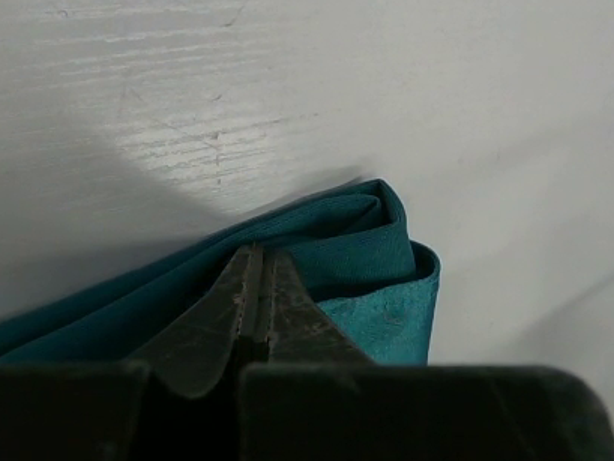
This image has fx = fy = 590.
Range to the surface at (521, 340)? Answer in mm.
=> 271 mm
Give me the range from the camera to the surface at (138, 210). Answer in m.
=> 0.133 m
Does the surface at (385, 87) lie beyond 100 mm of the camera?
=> yep
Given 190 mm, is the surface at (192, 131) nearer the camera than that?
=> yep
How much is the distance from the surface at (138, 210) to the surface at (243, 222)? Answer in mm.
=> 29 mm
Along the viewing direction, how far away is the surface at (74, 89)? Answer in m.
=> 0.114 m
